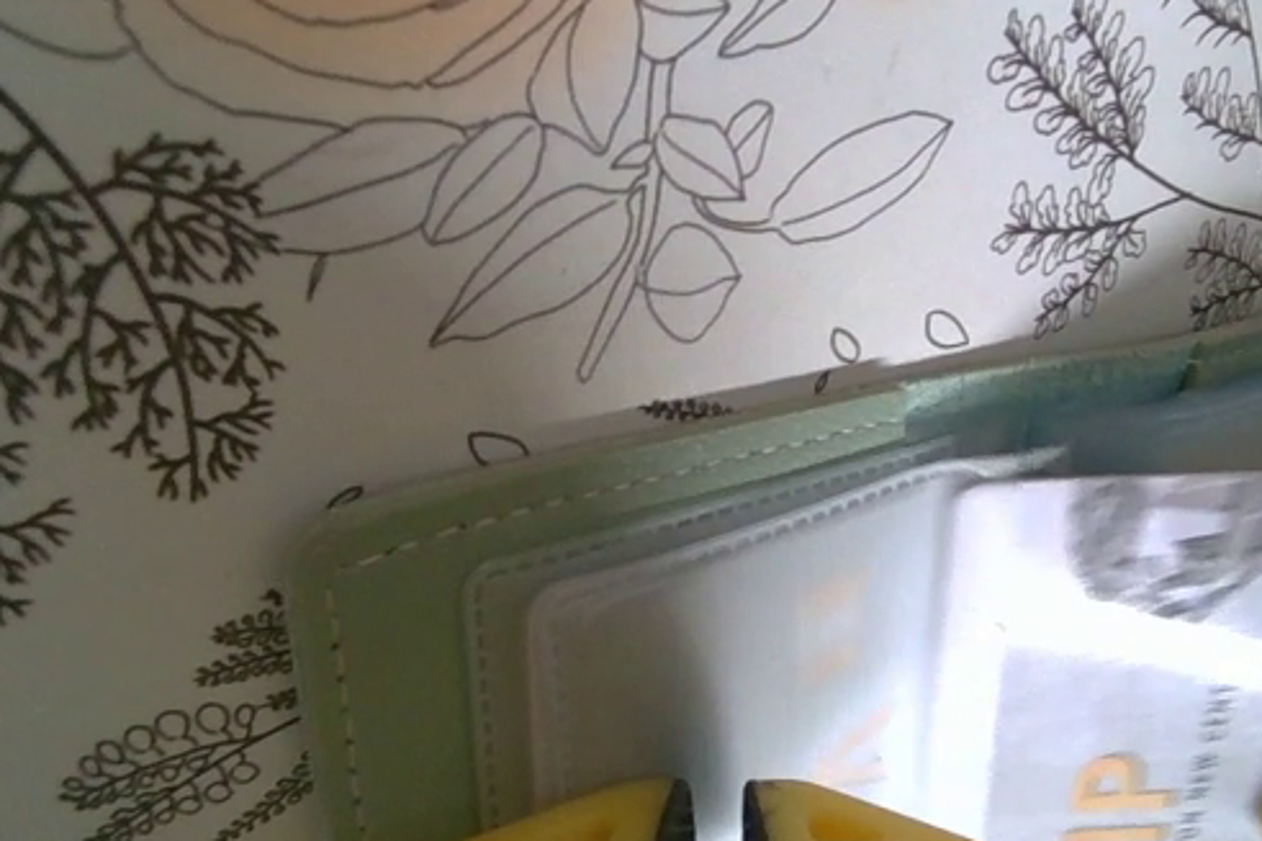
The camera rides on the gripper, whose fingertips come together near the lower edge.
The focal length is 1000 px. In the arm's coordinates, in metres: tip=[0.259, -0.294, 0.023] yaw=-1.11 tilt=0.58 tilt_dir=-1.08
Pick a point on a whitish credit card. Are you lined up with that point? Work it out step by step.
Whitish credit card: at (1199, 639)
Where the gripper would land: (684, 795)
Gap right in the image ≈ 0.053 m
Gap up in the image ≈ 0.008 m
Image right, in the arm's axes = (cos(yaw), sin(yaw)) = (cos(-1.11), sin(-1.11)) = (0.445, -0.896)
Image up, in the arm's axes = (-sin(yaw), cos(yaw)) = (0.896, 0.445)
Move = gap right * image right + gap up * image up = 0.053 * (0.445, -0.896) + 0.008 * (0.896, 0.445) = (0.031, -0.044) m
New position = tip + move = (0.259, -0.294) + (0.031, -0.044) = (0.290, -0.338) m
Length of the move = sqrt(0.031^2 + (-0.044)^2) = 0.054 m
Lined up (within 0.02 m)? 0.054 >= 0.02, so no
